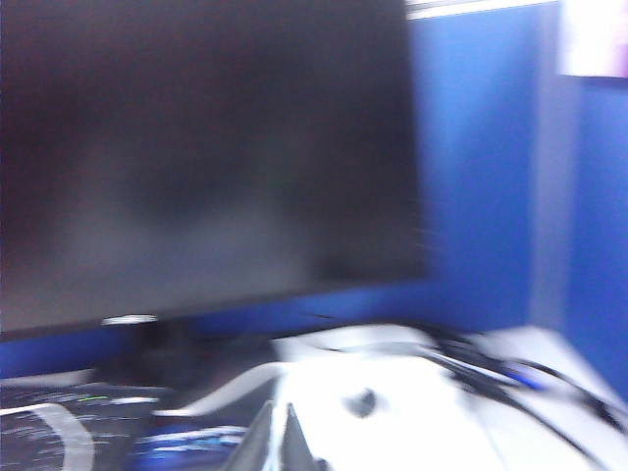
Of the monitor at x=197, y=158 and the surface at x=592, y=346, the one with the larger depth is the surface at x=592, y=346.
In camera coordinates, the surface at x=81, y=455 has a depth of 421 mm.
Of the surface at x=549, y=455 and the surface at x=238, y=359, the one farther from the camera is the surface at x=238, y=359.
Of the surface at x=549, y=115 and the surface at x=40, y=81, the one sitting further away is the surface at x=549, y=115.
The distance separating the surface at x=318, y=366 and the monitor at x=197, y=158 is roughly 308 mm.
